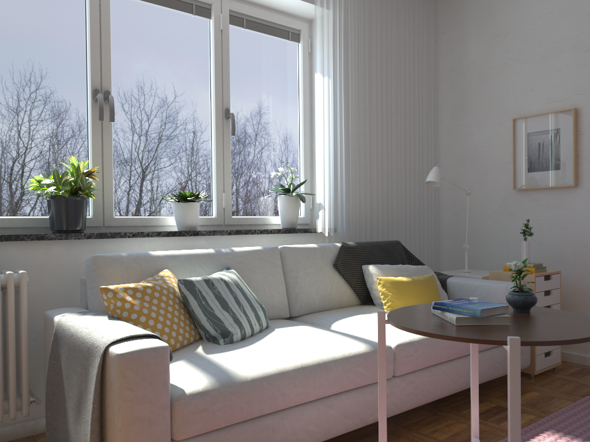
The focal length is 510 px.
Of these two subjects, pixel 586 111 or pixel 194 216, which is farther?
pixel 586 111

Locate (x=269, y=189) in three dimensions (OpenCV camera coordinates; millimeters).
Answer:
(-178, -279, 3538)

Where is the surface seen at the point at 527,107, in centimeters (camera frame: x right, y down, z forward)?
(169, -89, 370)

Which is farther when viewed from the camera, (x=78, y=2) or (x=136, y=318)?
(x=78, y=2)

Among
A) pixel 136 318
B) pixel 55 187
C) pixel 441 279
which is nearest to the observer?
pixel 136 318

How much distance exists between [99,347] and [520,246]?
3.15 meters

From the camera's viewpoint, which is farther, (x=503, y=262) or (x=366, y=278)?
(x=503, y=262)

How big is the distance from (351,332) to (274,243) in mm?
944

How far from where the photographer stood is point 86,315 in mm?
1996

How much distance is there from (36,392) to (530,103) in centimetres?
360

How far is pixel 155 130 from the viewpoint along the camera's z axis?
9.92 feet

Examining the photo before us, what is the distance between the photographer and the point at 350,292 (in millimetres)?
3078

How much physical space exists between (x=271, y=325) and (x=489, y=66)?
9.03 feet

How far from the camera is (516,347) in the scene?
123 centimetres

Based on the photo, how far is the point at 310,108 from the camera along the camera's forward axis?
3726mm

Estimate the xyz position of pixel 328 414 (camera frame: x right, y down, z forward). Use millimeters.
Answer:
(132, 722, 2001)

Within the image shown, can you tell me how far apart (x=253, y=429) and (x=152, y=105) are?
2013 millimetres

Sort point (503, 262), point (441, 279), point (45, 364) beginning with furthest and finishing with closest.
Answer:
1. point (503, 262)
2. point (441, 279)
3. point (45, 364)

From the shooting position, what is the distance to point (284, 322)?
2.62 m

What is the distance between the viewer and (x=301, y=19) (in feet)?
12.1

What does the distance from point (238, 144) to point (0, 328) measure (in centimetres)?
180

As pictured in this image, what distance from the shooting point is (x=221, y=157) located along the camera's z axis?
128 inches

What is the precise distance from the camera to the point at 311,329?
2433 mm
